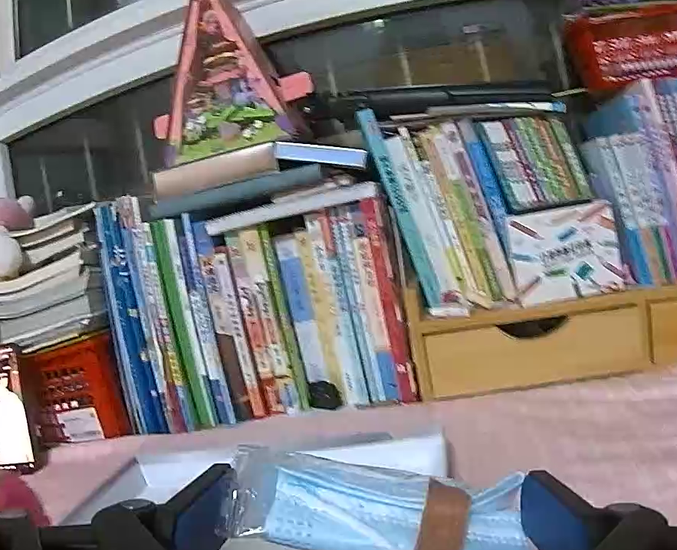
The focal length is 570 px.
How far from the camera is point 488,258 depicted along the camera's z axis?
634 millimetres

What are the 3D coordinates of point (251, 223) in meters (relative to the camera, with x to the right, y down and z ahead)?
(-0.099, -0.059, 0.643)

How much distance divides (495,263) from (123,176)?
0.679m

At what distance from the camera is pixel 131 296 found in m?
0.655

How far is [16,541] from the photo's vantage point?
72 millimetres

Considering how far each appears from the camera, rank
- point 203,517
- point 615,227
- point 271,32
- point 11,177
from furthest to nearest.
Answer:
1. point 11,177
2. point 271,32
3. point 615,227
4. point 203,517

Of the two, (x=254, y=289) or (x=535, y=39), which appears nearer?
(x=254, y=289)

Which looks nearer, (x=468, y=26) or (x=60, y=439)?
(x=60, y=439)

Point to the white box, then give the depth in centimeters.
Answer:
(386, 443), 45.1 centimeters

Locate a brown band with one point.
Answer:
(439,528)

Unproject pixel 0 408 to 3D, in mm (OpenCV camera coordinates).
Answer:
(-432, 155, 621)

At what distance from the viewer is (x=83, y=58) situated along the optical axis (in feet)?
2.739

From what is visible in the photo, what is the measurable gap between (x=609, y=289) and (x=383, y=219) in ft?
0.820

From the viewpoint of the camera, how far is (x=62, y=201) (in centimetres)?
100.3

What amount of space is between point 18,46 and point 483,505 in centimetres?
115.9

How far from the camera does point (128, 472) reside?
48.4cm

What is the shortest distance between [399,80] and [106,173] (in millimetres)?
541

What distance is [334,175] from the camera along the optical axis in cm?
62.9

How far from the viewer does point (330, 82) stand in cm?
82.7
